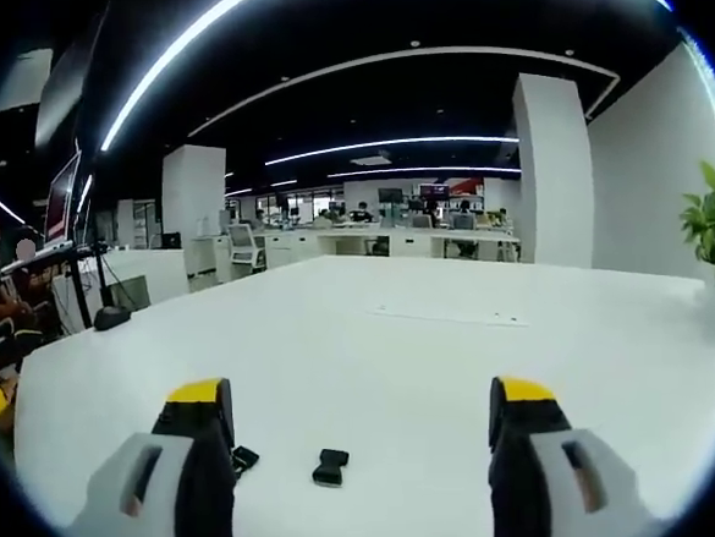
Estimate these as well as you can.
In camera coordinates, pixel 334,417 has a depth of 0.192 m.
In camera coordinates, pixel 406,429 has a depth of 0.173 m.
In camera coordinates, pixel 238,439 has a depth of 0.156 m.
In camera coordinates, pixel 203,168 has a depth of 3.997 m.
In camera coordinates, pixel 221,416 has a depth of 0.078 m.
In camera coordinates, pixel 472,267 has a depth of 0.793 m.
